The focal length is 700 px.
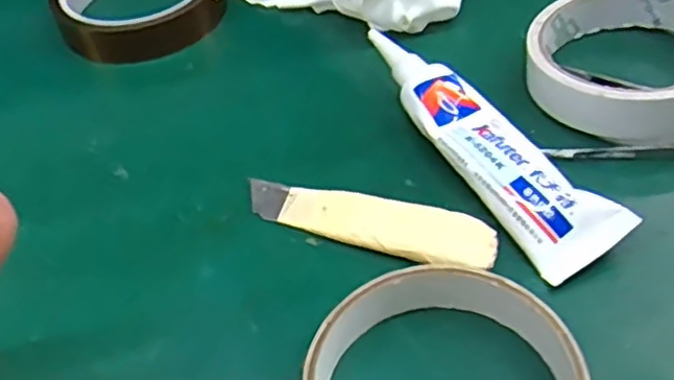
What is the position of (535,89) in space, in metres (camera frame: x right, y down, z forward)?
(0.089, -0.045, 0.317)

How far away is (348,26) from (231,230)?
14.2cm

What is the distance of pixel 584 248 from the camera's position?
0.812 feet

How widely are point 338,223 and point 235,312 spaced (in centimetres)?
5.2

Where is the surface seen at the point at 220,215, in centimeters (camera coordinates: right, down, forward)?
(-4.7, 1.0, 28.5)

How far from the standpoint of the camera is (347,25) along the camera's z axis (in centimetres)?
36.7

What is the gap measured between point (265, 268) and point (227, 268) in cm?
1.4

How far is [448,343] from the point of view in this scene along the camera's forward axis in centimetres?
23.7

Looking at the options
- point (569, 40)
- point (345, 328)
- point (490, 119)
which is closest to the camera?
point (345, 328)

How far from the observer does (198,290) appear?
0.262 meters

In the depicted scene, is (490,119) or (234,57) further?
(234,57)

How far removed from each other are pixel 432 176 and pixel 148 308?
0.122 meters

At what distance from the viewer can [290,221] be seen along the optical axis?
279mm

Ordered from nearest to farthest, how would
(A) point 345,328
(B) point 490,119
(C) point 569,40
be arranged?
1. (A) point 345,328
2. (B) point 490,119
3. (C) point 569,40

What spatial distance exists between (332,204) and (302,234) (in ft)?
0.056

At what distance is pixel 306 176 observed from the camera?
29.9cm

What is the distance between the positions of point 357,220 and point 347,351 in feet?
0.178

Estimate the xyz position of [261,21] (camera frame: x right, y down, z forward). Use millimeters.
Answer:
(-41, -92, 383)

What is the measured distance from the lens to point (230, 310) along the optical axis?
0.256 meters

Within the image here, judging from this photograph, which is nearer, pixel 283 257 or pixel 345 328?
pixel 345 328

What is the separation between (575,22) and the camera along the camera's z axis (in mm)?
332

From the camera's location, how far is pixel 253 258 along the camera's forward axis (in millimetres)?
270

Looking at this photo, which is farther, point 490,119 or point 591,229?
point 490,119
